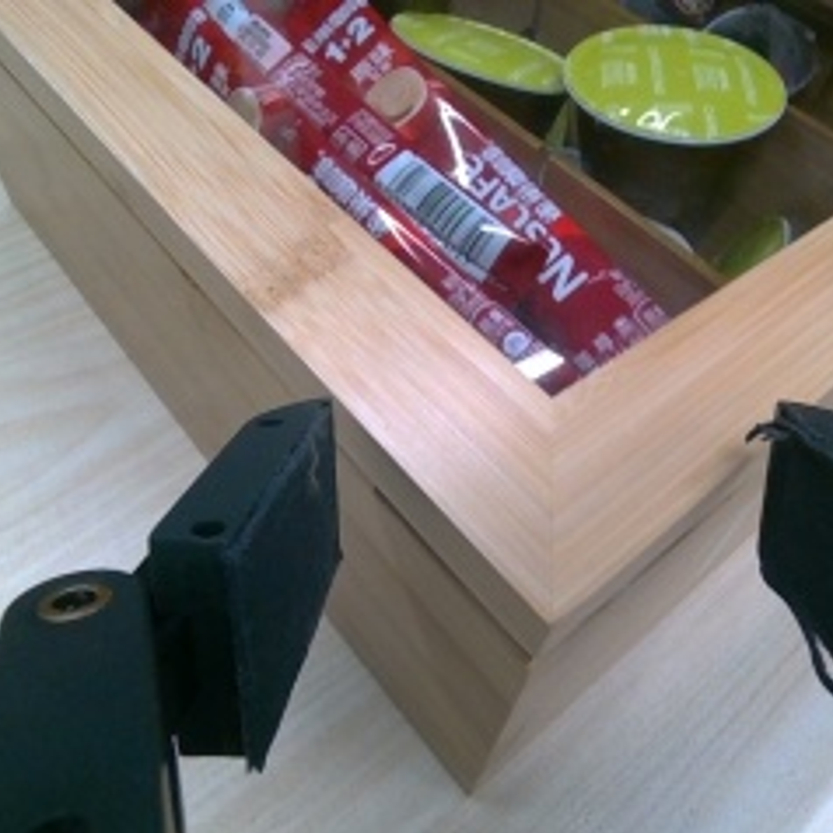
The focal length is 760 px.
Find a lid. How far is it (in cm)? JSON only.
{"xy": [666, 82], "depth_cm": 17.8}
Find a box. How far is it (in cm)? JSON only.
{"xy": [544, 512], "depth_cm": 9.5}
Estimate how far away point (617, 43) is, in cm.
19.1
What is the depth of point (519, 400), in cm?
10.5
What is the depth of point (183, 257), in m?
0.126
